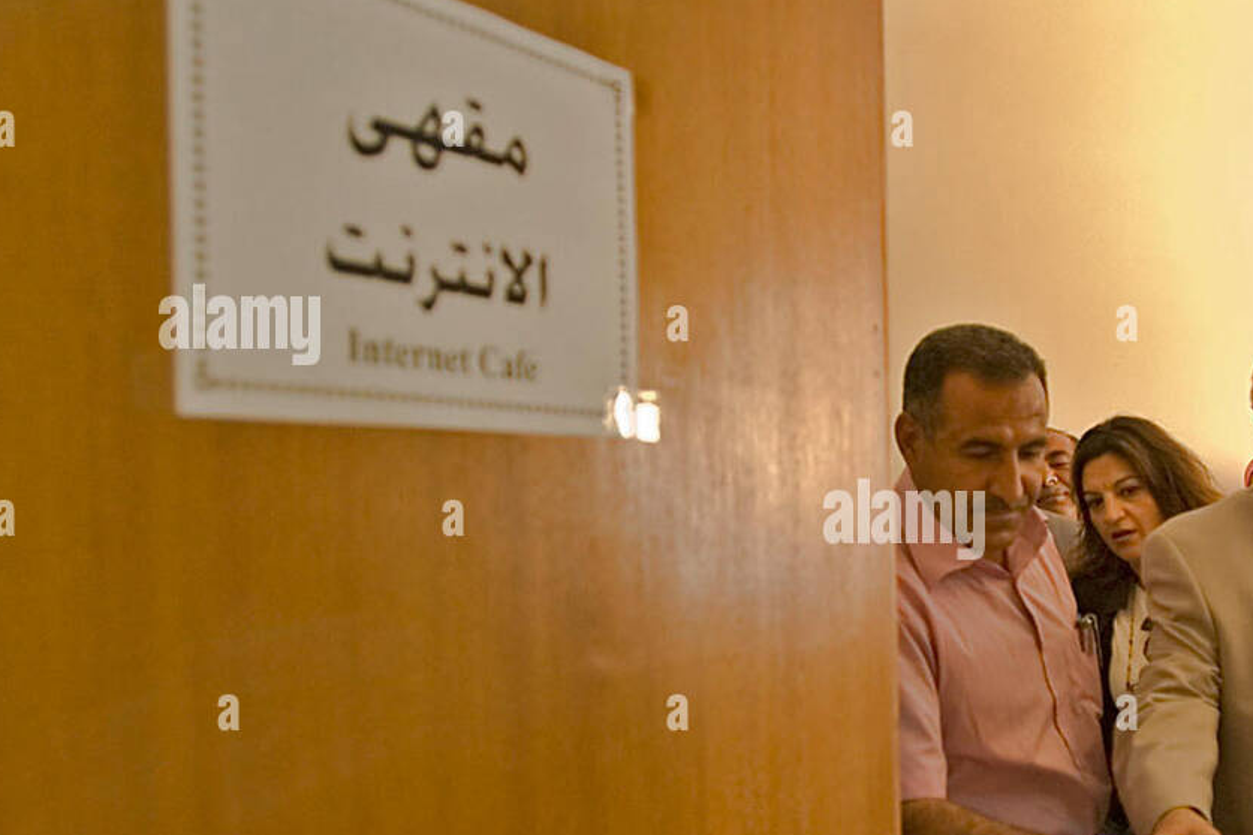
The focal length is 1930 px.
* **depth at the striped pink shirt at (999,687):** 230.6 cm
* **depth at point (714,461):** 182.3 cm
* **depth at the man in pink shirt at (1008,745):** 230.2 cm
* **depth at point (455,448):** 160.6 cm
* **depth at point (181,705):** 142.7 cm
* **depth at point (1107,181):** 241.9 cm
